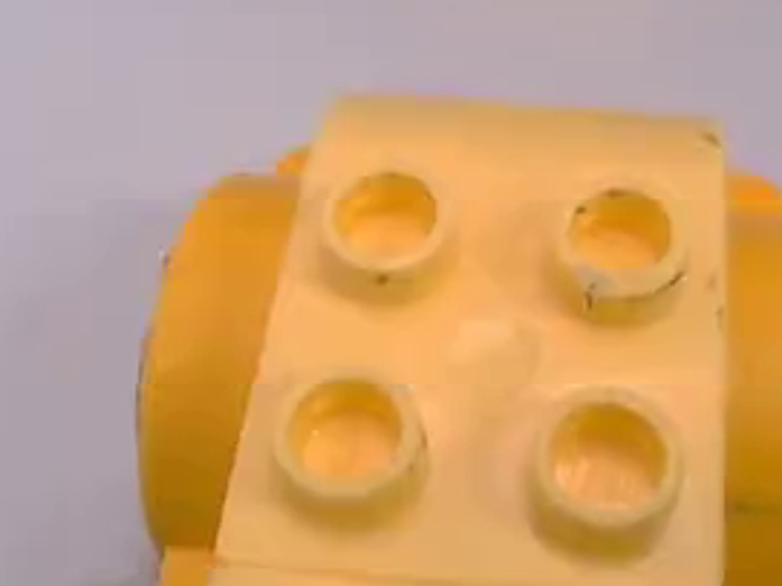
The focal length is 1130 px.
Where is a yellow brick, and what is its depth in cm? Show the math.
Location: (491, 385)
Edge pixels: (269, 323), (723, 367)
Apparent span = sqrt((723 - 269)**2 + (367 - 323)**2) = 456 px
True span ~ 3.0 cm
Distance = focal length * true span / apparent span = 1130 * 3.0 / 456 = 7.4 cm
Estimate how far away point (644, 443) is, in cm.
7.0
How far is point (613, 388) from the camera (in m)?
0.07
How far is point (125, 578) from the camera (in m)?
0.11
